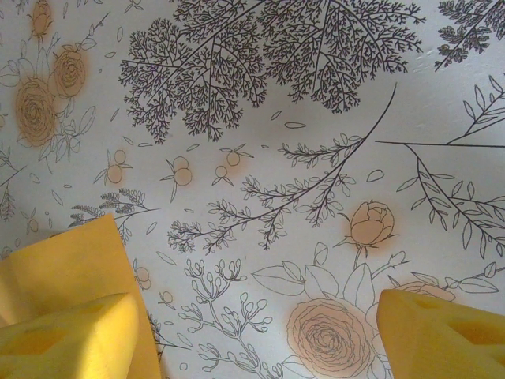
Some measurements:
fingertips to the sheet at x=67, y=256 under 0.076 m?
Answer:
No
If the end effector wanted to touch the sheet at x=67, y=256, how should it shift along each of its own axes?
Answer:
0.125 m to the left, then 0.054 m down, then 0.096 m forward
